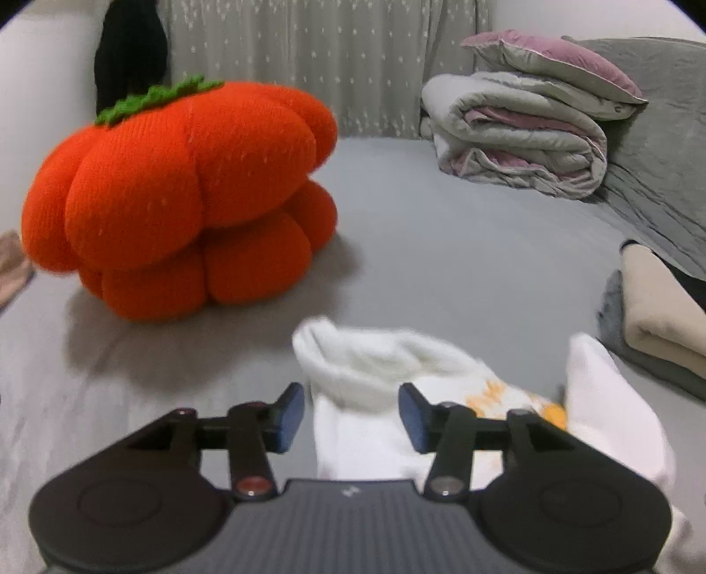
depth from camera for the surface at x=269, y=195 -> Estimated at 0.270 m.
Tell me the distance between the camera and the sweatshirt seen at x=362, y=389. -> 0.239 m or so.
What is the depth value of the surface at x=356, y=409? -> Close to 0.249 m.
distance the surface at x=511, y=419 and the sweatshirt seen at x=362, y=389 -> Roughly 0.155 m in a straight line.
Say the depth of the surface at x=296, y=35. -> It's 1.480 m away.
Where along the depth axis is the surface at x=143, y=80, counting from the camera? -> Approximately 1.422 m.
